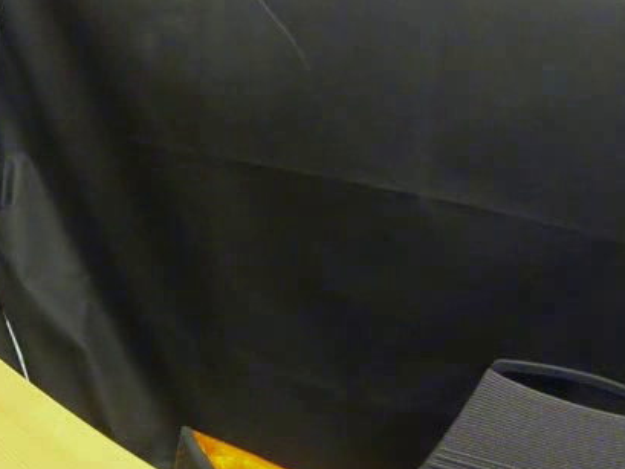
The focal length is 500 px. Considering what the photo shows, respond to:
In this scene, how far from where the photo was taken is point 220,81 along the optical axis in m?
0.67

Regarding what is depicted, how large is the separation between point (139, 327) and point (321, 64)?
0.66 m

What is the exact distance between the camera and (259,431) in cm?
85.7

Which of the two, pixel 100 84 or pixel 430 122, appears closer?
pixel 430 122

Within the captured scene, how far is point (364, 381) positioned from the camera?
76.7 centimetres

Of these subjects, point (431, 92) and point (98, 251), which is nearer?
point (431, 92)

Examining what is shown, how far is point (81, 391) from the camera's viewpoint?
965mm

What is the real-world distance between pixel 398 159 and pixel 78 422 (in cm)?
57.0

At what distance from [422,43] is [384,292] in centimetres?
38.1

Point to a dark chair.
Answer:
(543,451)

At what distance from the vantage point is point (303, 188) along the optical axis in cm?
68.9

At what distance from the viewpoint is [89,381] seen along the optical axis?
94.9 centimetres

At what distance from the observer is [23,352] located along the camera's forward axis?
941mm

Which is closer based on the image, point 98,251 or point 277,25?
point 277,25

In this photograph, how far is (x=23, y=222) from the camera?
910 mm

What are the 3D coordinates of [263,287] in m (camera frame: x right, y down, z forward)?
(-0.076, 0.094, 0.762)

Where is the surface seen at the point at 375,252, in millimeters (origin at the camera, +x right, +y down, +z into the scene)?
(92, 28, 695)

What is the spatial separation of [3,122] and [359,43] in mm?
783
